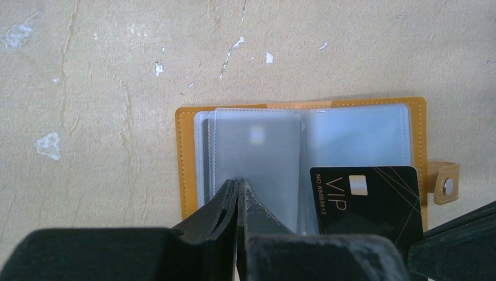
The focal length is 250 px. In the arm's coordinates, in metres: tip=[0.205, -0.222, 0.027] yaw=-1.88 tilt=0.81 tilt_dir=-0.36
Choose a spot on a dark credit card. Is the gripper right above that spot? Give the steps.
Dark credit card: at (367, 202)
Where the gripper would land: (238, 180)
Error right in the image ≈ 0.067 m
Error up in the image ≈ -0.005 m
Image right, in the arm's axes = (cos(yaw), sin(yaw)) = (cos(-1.88), sin(-1.88)) = (-0.304, -0.953)
Image up, in the arm's axes = (-sin(yaw), cos(yaw)) = (0.953, -0.304)
Move = error right × image right + error up × image up = 0.067 × (-0.304, -0.953) + (-0.005) × (0.953, -0.304) = (-0.025, -0.062) m
Target = tip + move = (0.205, -0.222) + (-0.025, -0.062) = (0.180, -0.284) m
Length of the move = √((-0.025)² + (-0.062)²) = 0.067 m
Lined up (within 0.02 m)? 0.067 ≥ 0.02, so no
